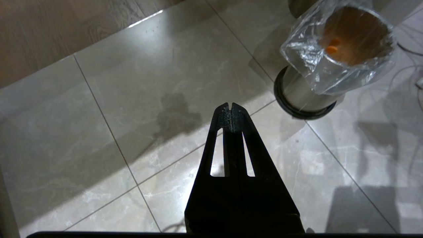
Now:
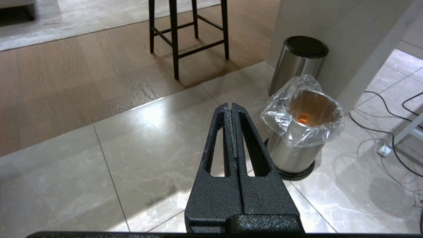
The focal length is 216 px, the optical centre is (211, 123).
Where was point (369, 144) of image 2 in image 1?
[408, 73]
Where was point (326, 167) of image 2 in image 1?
[349, 103]
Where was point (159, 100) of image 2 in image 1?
[149, 19]
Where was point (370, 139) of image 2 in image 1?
[410, 66]
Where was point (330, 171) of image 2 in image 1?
[353, 107]
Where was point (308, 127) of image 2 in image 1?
[344, 67]
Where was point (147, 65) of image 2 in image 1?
out of view
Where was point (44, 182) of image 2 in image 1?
[35, 127]
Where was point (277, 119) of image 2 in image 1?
[302, 55]
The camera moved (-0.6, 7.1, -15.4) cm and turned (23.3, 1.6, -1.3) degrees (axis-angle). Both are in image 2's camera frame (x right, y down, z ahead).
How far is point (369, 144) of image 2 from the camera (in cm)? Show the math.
In image 1: (408, 73)
Lens distortion: small
With the camera's turn undone = (408, 73) rotated by (-23.3, -1.6, 1.3) degrees = (396, 167)
Disparity in x = 396 − 369 = 27 px
Pixels from centre = 396 − 211 = 185 px
Depth = (focal length × move right − pixels from centre × move ahead) / disparity = (216 × (-0.6) − 185 × (-15.4)) / 27 = (-129.6 − (-2849)) / 27 = 2719.4 / 27 = 100.7 cm
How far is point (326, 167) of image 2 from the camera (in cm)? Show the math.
In image 1: (349, 103)
Lens distortion: small
With the camera's turn undone = (349, 103) rotated by (-23.3, -1.6, 1.3) degrees = (347, 196)
Disparity in y = 196 − 167 = 29 px
Pixels from centre = 196 − 123 = 73 px
Depth = (focal length × move down − pixels from centre × move ahead) / disparity = (216 × 7.1 − 73 × (-15.4)) / 29 = (1533.6 − (-1124.2)) / 29 = 2657.8 / 29 = 91.6 cm
